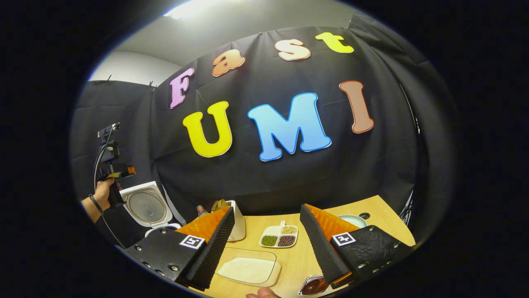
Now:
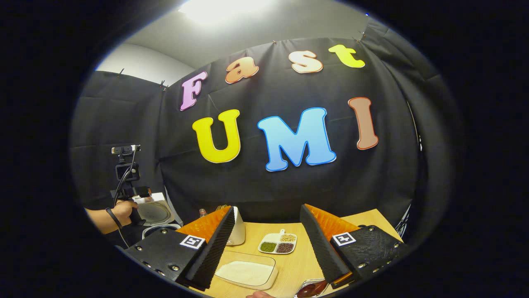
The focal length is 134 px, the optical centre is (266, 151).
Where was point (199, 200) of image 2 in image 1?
[196, 196]
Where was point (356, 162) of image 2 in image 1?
[352, 146]
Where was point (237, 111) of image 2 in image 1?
[226, 103]
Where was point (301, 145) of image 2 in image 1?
[294, 132]
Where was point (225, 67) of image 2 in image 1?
[212, 61]
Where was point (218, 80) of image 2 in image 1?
[205, 74]
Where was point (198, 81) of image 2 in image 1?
[185, 77]
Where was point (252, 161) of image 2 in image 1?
[245, 152]
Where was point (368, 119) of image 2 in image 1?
[361, 102]
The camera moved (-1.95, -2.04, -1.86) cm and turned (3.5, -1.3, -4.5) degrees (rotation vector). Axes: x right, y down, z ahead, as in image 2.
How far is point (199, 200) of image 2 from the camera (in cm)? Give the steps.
In image 1: (196, 196)
Lens distortion: too large to triangulate
Estimated depth ≈ 78.8 cm
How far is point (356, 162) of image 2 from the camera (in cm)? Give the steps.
In image 1: (352, 146)
Lens distortion: too large to triangulate
Estimated depth ≈ 56.2 cm
